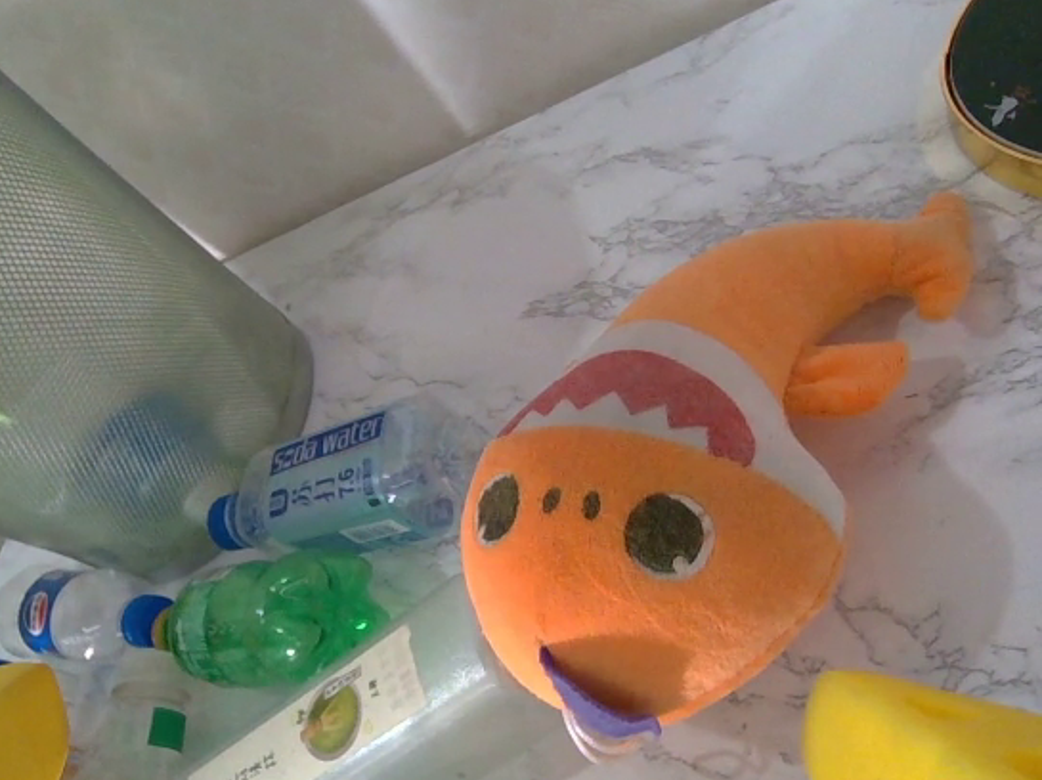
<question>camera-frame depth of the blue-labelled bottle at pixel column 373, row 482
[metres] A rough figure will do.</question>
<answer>roughly 0.33 metres</answer>
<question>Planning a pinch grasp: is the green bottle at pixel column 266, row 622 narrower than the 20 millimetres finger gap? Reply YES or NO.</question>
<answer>NO</answer>
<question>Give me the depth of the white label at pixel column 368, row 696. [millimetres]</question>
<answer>roughly 273 millimetres</answer>
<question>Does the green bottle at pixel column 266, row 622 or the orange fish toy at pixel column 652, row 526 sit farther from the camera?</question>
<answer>the green bottle</answer>
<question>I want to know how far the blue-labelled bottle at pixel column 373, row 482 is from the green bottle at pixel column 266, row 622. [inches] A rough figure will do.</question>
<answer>roughly 3 inches</answer>
